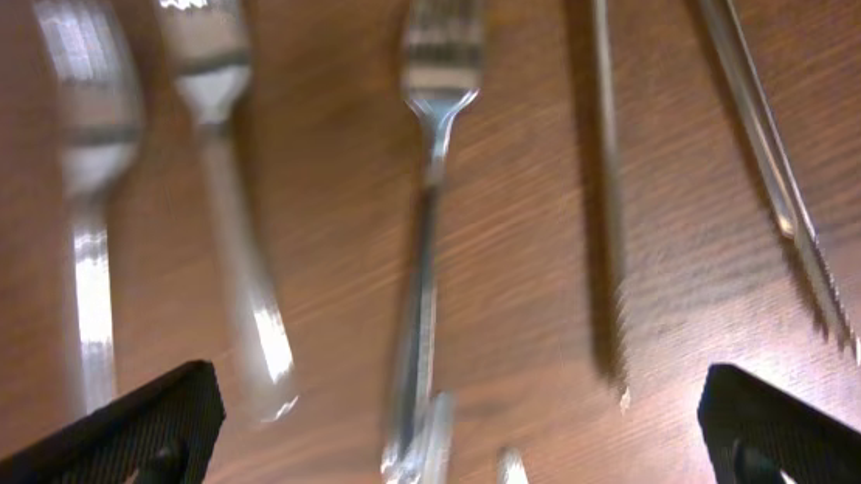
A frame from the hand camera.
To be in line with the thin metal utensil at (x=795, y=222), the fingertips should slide 12.6 centimetres right.
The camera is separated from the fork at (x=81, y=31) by 19.1 centimetres.
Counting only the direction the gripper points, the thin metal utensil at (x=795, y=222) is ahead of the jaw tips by 9.5 centimetres.
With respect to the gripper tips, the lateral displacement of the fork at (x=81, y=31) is 14.4 centimetres left.
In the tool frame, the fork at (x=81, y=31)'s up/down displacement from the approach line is 5.2 centimetres up.
